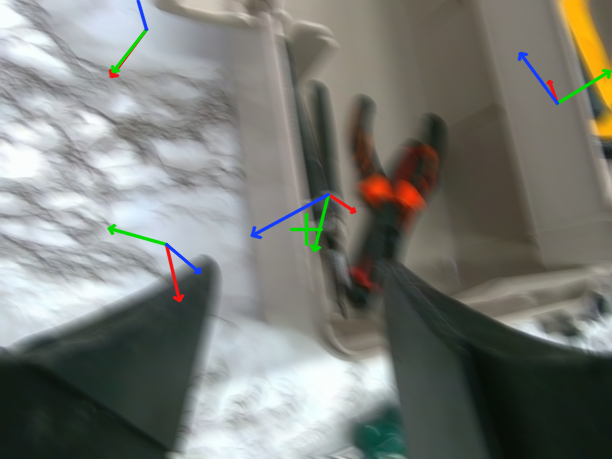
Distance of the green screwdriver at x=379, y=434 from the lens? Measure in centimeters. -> 25.7
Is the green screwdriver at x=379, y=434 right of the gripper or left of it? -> right
